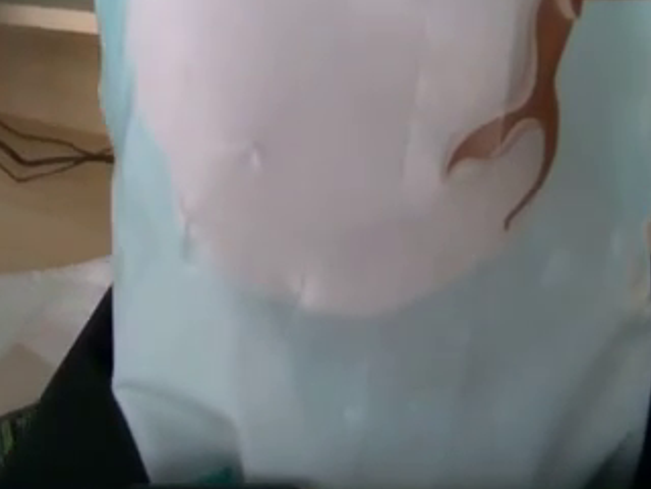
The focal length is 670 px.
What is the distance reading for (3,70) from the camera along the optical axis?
2.466ft

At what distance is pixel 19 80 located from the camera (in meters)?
0.744

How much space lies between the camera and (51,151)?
0.669 meters

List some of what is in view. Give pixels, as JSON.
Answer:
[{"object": "package", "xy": [383, 137]}]

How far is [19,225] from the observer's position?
53.5cm

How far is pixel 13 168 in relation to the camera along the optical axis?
0.635 meters

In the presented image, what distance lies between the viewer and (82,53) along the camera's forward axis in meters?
0.658
